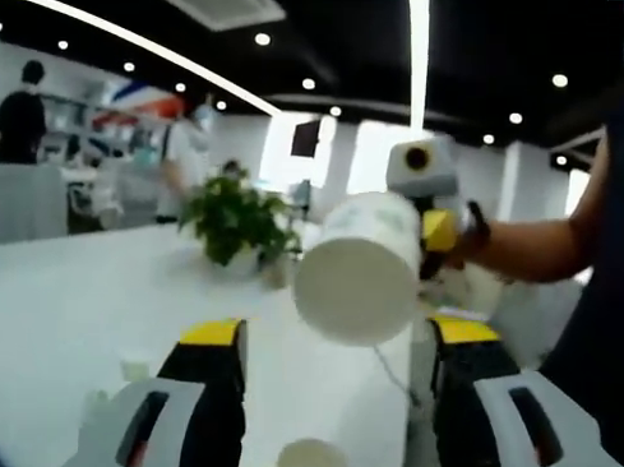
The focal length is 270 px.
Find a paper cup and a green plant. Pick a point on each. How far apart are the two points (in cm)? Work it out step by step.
Paper cup: at (357, 277), depth ≈ 10.2 cm
Green plant: at (232, 216), depth ≈ 73.1 cm
Difference in the image plane ≈ 28.5 cm
Depth difference = 73.1 - 10.2 = 62.9 cm
Total distance = sqrt(difference in the image plane^2 + depth difference^2) = sqrt(28.5^2 + 62.9^2) = 69.1 cm
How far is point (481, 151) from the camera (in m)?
4.804
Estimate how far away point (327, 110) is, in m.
5.586
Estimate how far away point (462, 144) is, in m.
4.919
